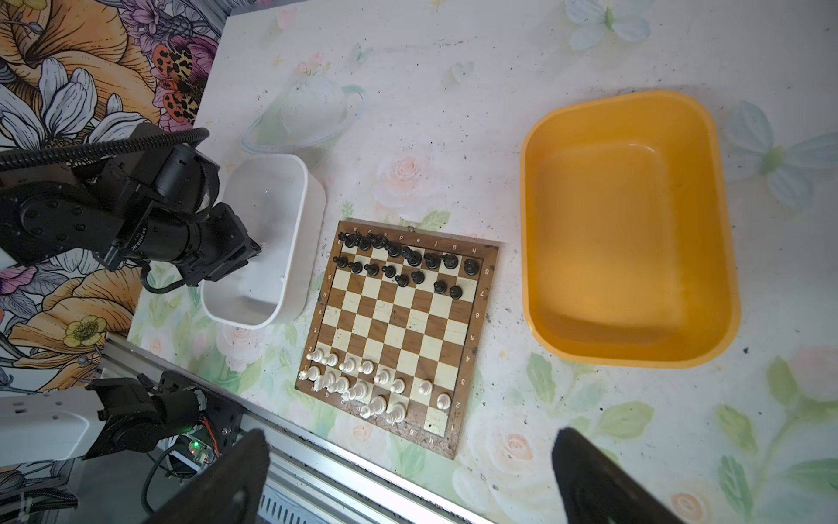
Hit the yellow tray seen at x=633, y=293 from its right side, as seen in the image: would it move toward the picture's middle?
yes
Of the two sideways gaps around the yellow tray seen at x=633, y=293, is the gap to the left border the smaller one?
no
